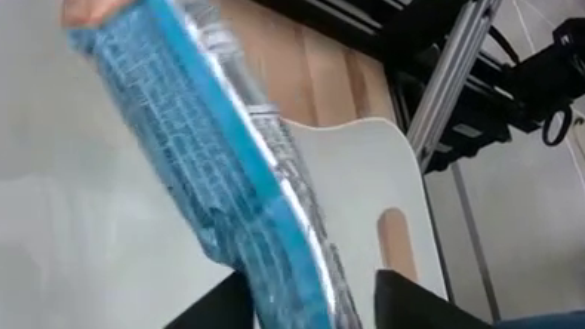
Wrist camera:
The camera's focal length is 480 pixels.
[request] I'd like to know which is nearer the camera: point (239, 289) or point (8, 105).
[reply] point (239, 289)
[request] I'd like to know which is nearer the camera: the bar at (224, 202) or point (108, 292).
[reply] bar at (224, 202)
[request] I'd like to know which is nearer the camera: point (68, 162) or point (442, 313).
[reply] point (442, 313)
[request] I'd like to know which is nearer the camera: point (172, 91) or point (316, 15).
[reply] point (172, 91)
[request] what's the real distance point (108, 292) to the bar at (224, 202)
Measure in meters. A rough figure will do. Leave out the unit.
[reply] 0.13
